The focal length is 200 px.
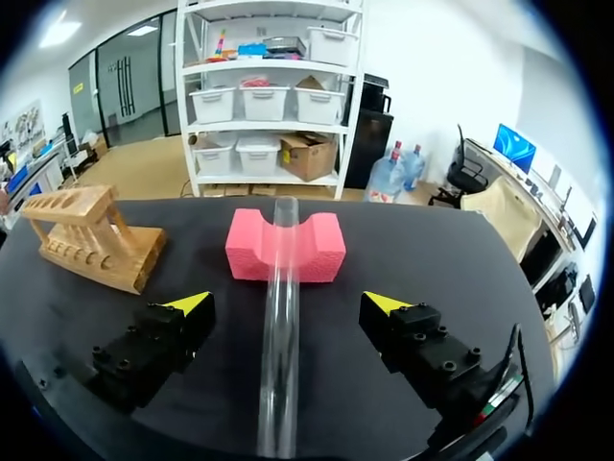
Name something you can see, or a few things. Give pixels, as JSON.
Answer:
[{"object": "wooden rack", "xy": [91, 240]}, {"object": "clear test tube", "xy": [279, 365]}]

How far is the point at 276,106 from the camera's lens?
1090 mm

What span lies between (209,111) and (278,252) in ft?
4.228

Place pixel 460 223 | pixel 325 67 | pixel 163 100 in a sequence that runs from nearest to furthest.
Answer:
1. pixel 460 223
2. pixel 325 67
3. pixel 163 100

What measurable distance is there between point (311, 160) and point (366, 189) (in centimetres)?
53.0

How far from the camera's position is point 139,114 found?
2.346 meters

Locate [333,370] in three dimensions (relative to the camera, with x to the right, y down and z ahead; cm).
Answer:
(2.6, 9.5, 10.5)

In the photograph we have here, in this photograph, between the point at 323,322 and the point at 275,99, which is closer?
the point at 323,322

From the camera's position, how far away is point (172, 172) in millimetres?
1801

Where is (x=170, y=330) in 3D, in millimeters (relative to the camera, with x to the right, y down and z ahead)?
(-45, 39, 57)

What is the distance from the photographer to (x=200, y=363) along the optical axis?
99mm

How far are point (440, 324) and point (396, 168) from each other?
1.376 m

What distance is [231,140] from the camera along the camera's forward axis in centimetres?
135.5

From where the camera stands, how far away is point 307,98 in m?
1.054

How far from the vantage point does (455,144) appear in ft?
5.505

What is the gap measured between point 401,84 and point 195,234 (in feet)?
6.840

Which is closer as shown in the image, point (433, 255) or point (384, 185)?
point (433, 255)

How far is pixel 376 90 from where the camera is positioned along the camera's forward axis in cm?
129.5
